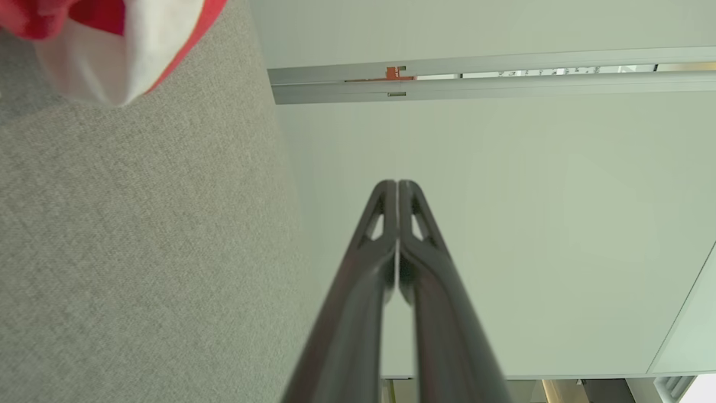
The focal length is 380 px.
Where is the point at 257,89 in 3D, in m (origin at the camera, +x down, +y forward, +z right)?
(-0.099, 0.329, -0.089)

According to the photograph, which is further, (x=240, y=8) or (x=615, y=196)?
(x=615, y=196)

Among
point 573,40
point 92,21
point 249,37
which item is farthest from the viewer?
point 573,40

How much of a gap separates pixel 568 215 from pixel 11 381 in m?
0.882

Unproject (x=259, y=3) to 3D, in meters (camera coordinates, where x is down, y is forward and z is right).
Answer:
(-0.341, 0.628, -0.170)

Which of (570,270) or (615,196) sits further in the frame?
(570,270)

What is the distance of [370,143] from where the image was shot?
758 mm

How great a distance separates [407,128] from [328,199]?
0.811ft

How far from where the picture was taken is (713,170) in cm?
69.5

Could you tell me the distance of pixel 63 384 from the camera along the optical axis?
162 millimetres

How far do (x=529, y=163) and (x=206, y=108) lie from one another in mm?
663

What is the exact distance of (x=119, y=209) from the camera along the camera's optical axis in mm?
186

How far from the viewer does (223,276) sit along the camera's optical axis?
27.7 centimetres

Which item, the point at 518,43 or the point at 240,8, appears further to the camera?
the point at 518,43

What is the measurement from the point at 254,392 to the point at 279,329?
0.063 meters

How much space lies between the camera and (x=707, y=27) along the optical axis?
0.550 metres

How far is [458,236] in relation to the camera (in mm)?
867

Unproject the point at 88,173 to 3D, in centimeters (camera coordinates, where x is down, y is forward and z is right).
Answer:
(-1.2, 16.9, -11.8)

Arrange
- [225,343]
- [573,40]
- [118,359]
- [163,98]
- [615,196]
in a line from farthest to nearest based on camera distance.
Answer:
[615,196] > [573,40] > [225,343] > [163,98] > [118,359]

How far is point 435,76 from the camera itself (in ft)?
2.174

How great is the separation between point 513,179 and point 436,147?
17.9 centimetres

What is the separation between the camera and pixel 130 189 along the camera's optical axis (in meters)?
0.192

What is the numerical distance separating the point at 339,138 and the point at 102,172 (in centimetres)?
60.2
